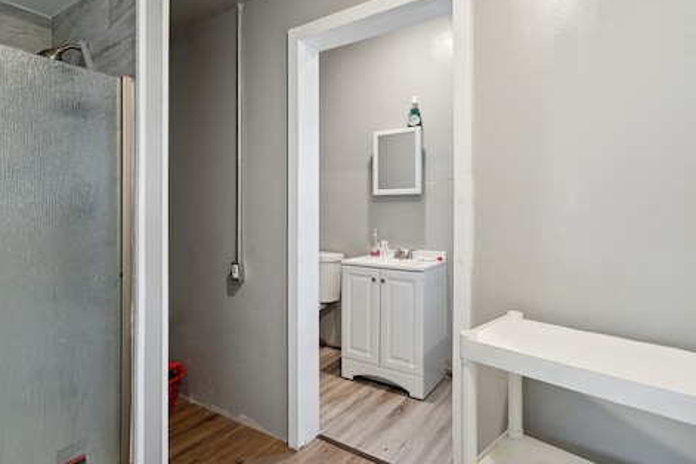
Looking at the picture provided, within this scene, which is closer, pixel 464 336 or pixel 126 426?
pixel 464 336

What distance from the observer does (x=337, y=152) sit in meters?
3.14

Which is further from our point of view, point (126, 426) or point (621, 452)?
point (126, 426)

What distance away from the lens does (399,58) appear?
2.81 metres

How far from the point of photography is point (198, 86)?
2.17 metres

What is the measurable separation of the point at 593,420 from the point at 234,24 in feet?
7.53

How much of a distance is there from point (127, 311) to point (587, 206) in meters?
1.65

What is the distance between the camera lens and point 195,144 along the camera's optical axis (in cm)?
220

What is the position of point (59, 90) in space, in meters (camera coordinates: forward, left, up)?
(1.27, 1.00, 0.49)

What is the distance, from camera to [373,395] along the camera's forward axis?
245cm

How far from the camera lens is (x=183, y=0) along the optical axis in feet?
6.26

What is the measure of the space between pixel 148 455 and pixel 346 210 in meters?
2.05

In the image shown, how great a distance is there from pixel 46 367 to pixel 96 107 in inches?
36.5

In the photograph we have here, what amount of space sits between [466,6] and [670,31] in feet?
1.93

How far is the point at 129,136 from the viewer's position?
1455 mm

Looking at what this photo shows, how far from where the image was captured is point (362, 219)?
9.98ft

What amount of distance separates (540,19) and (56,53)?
184 centimetres

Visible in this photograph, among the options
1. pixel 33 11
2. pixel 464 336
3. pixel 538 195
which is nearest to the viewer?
pixel 464 336

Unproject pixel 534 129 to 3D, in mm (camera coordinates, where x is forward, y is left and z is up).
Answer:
(1267, -595, 335)

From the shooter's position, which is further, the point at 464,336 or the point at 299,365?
the point at 299,365

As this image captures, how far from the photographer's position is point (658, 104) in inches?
43.0

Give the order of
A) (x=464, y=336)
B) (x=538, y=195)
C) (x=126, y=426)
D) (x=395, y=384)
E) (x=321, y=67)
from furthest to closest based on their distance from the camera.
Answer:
(x=321, y=67), (x=395, y=384), (x=126, y=426), (x=538, y=195), (x=464, y=336)

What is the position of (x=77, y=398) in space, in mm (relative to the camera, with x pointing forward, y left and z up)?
(1370, 969, -589)
